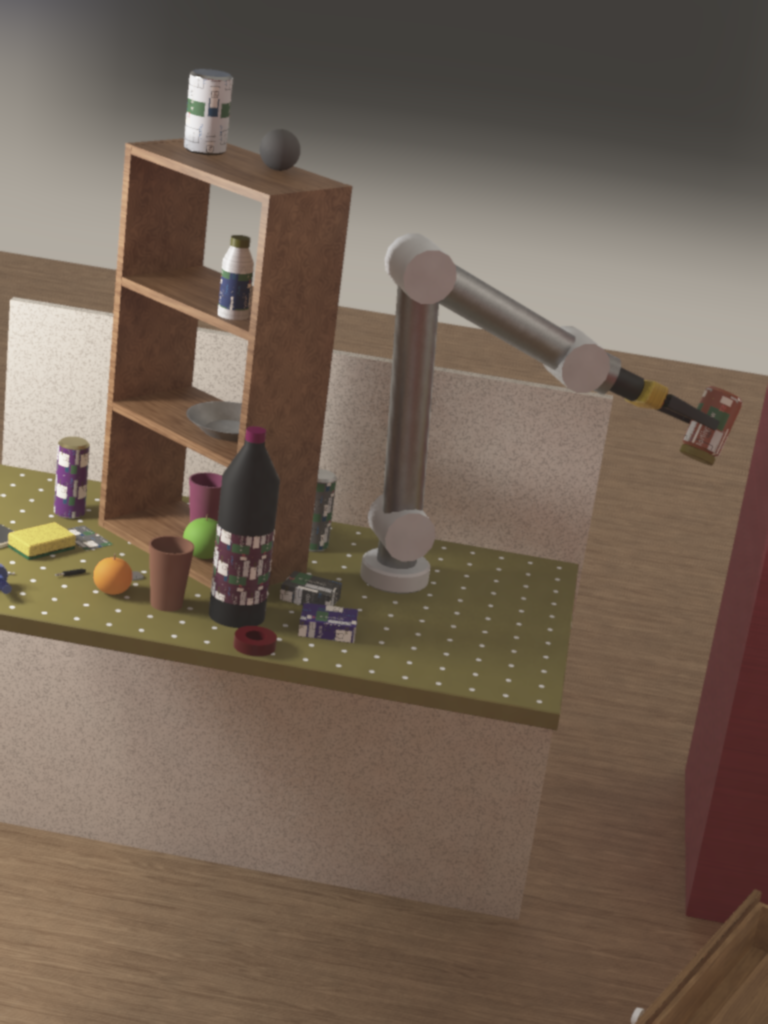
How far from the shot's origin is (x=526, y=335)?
119.72 inches

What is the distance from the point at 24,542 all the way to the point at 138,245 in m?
0.51

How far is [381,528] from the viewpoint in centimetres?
307.3

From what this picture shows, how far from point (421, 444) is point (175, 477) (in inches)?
19.46

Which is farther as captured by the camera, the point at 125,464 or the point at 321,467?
the point at 321,467

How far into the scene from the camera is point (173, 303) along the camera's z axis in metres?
2.95

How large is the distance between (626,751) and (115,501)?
1712 mm

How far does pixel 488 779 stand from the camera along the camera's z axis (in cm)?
363.8

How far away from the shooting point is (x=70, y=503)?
125.63 inches

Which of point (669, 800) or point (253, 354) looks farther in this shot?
point (669, 800)

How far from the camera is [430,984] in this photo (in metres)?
3.52

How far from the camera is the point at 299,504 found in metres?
3.05

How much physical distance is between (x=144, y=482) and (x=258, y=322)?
1.677ft

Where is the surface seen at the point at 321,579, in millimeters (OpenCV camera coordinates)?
(-101, 109, 3042)

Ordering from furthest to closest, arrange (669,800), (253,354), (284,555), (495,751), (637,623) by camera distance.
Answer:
(637,623) > (669,800) > (495,751) > (284,555) > (253,354)

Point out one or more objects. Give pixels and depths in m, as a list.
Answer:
- ball (280,149): 2.867 m
- can (71,477): 3.172 m

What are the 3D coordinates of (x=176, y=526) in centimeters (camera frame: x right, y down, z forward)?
(-35.2, 2.5, 320.1)

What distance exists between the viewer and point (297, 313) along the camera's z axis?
2.88 m
